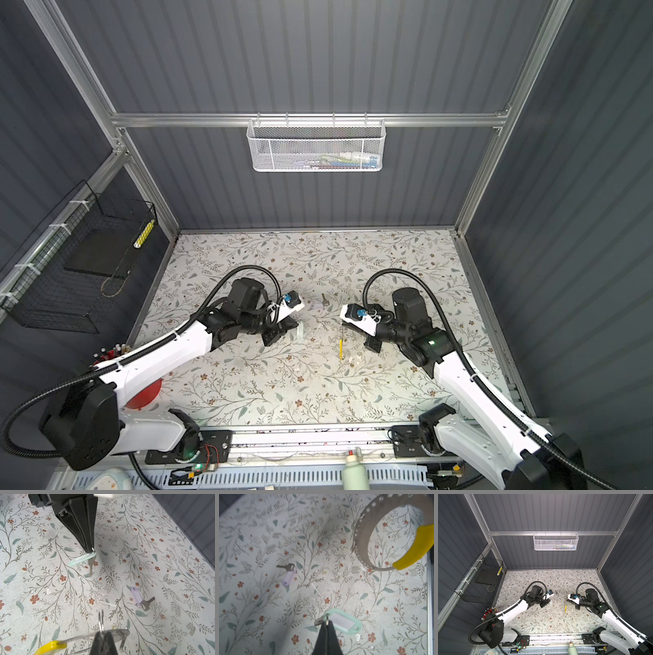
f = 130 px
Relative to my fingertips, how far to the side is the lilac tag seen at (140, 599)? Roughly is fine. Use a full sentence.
To line the gripper up with the lilac tag seen at (140, 599), it needs to move 96 mm to the right.
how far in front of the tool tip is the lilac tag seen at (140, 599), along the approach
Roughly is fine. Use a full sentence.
Counting only the direction the gripper points, the lilac tag seen at (140, 599) is ahead of the jaw tips by 200 mm.
